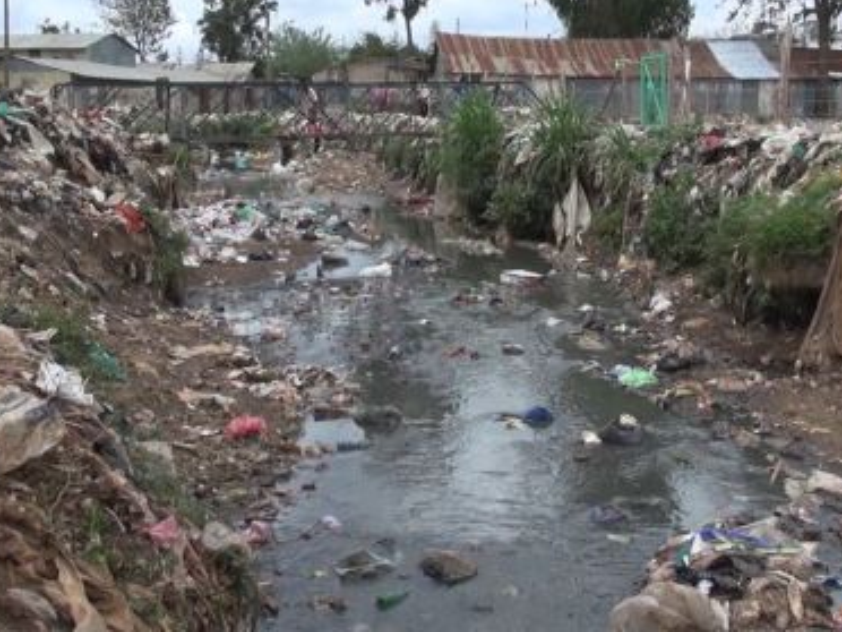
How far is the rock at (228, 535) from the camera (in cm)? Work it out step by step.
Edge pixels: (198, 538), (249, 539)
Real size: about 19.6 cm
Size in pixels = sqrt((249 - 198)^2 + (539 - 538)^2) = 51 px
Focal length: about 1140 px
Distance from the camera = focal length * real size / size in pixels = 1140 * 19.6 / 51 = 438.1 cm
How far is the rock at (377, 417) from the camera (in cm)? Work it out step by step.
Edge pixels: (353, 419), (403, 419)
Real size: about 33.8 cm
Size in pixels = 403 - 353 = 50 px
Distance from the camera = focal length * real size / size in pixels = 1140 * 33.8 / 50 = 770.6 cm
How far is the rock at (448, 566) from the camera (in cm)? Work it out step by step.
Edge pixels: (419, 567), (477, 567)
Real size: about 27.0 cm
Size in pixels = 477 - 419 = 58 px
Distance from the camera = focal length * real size / size in pixels = 1140 * 27.0 / 58 = 530.7 cm
